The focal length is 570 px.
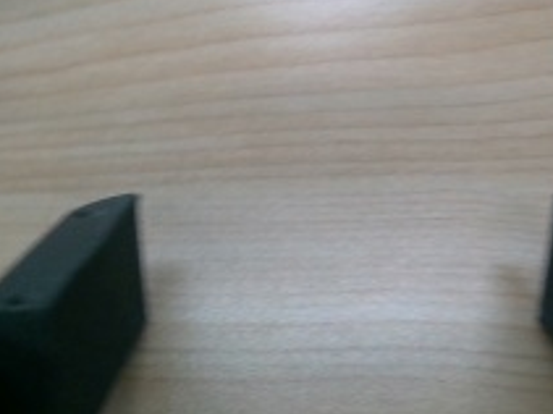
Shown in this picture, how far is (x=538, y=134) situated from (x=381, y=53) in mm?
42

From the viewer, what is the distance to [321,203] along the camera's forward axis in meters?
0.120

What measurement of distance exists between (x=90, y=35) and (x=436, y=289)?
4.27 inches

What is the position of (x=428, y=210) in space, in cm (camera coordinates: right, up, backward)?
(3.3, -0.1, -12.1)

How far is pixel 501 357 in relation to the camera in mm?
106

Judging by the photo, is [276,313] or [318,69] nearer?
[276,313]

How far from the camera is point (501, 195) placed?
0.401 ft

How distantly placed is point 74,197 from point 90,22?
0.054m

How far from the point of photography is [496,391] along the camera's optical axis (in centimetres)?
10.3

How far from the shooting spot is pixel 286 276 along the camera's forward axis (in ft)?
0.372

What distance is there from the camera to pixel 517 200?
4.78 inches

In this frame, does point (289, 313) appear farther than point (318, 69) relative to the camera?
No

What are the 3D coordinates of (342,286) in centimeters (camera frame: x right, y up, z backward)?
(1.3, -1.6, -11.1)

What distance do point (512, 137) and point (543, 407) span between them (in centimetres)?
6.0

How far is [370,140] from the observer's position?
0.127 m

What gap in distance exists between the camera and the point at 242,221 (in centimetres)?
11.9

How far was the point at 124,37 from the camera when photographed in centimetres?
15.0

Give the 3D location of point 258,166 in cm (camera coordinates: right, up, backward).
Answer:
(-0.4, 0.9, -12.5)

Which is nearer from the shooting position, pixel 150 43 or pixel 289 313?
pixel 289 313

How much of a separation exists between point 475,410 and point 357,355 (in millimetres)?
23

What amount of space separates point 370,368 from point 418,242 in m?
0.028
